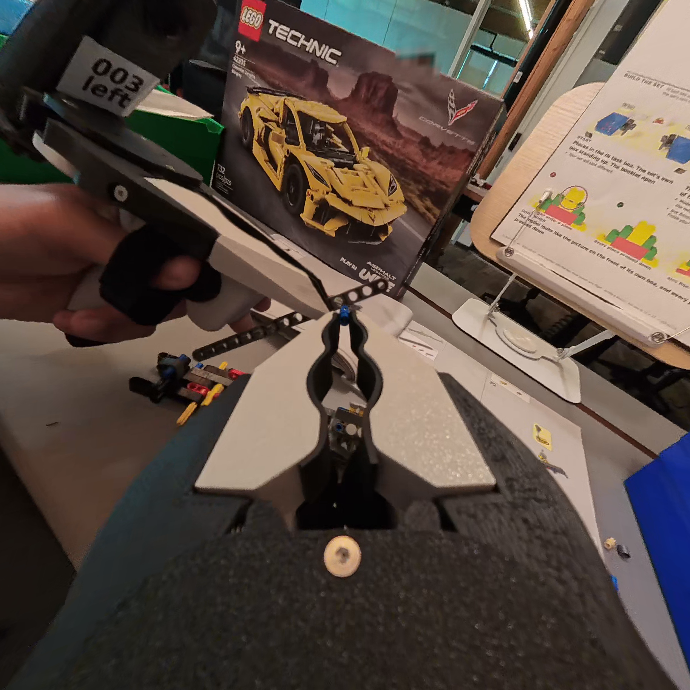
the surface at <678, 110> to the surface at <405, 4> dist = 4.614 m
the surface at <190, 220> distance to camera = 0.129 m
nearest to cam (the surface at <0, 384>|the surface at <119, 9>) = the surface at <119, 9>
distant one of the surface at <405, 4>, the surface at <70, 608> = the surface at <405, 4>
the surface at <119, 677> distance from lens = 0.038 m
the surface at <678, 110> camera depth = 0.347 m
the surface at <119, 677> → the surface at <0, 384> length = 0.247 m
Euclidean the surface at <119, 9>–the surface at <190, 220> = 0.093 m
